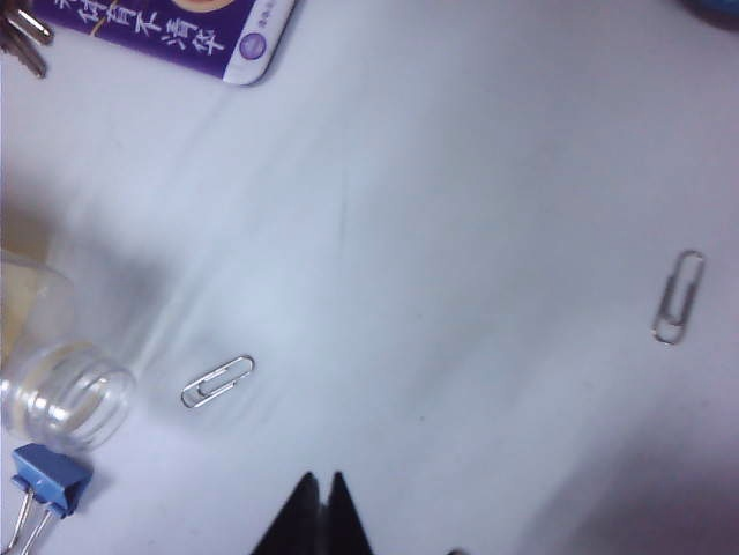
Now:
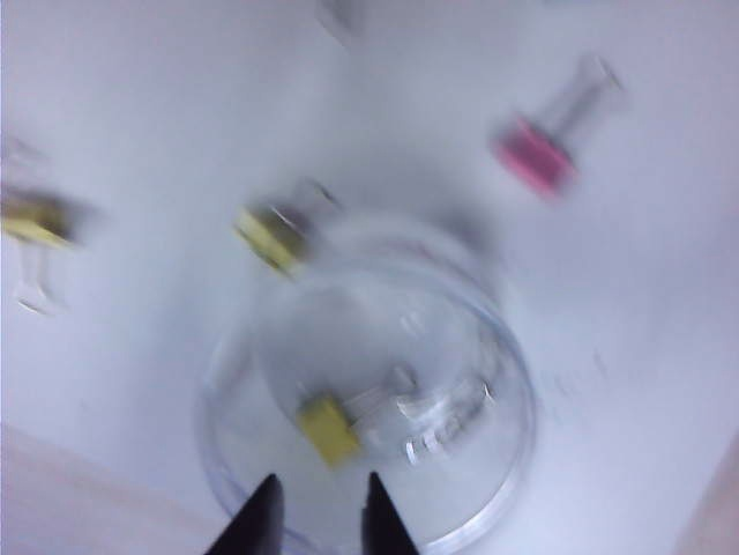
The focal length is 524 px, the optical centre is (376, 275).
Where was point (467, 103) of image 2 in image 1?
out of view
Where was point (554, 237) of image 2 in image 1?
out of view
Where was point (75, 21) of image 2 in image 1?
[344, 245]
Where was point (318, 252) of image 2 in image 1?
out of view
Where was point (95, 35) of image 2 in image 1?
[361, 265]
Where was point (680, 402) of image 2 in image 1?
out of view
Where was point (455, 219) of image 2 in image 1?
out of view
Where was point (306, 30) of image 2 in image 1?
[619, 329]
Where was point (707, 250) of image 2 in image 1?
out of view
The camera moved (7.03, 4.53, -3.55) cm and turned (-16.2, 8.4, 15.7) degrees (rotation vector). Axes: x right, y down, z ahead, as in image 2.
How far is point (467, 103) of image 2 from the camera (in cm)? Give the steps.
Match in image 1: out of view, so can't triangulate
Estimated depth ≈ 19.6 cm
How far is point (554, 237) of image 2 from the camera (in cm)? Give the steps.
Match in image 1: out of view, so can't triangulate
Estimated depth ≈ 20.2 cm
